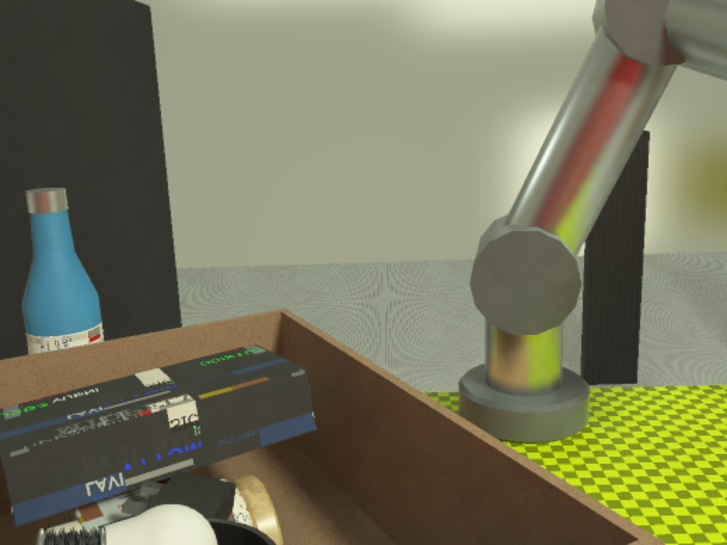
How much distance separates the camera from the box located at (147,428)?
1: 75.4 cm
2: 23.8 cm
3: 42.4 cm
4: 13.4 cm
3: 42.4 cm
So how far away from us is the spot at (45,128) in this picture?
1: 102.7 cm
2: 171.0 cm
2: 171.0 cm
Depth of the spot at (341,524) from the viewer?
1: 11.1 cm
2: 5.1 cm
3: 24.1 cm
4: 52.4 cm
4: 52.4 cm
